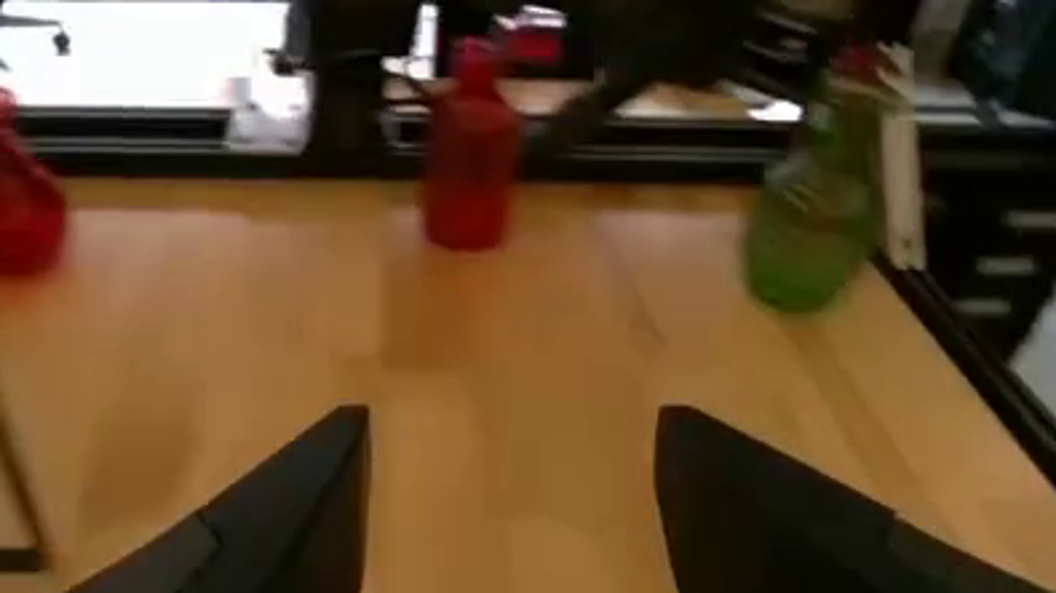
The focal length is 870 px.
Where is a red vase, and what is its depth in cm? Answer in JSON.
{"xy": [469, 150], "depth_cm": 52.1}
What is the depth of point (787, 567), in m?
0.07
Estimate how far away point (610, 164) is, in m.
0.63
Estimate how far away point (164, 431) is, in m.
0.42
